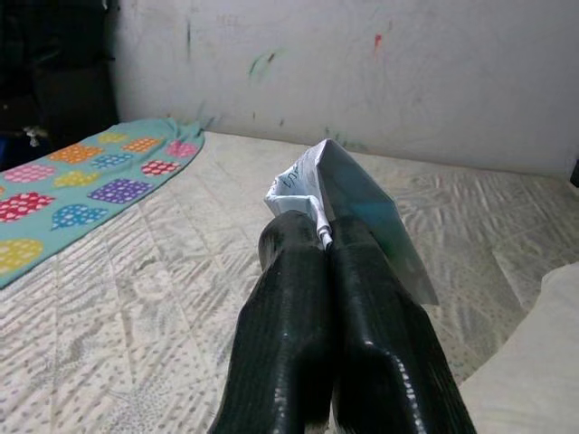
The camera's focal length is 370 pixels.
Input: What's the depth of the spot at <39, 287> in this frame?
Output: Around 26.2in
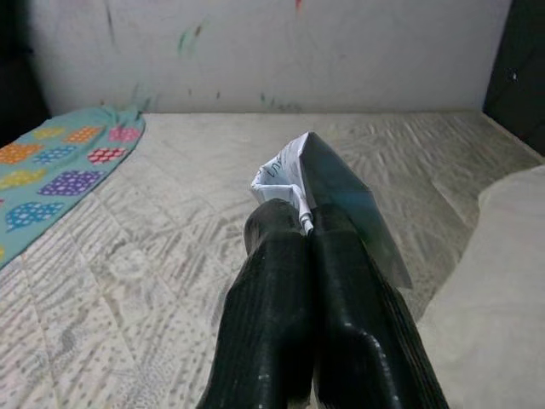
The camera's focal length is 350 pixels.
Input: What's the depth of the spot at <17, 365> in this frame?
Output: Around 19.2in
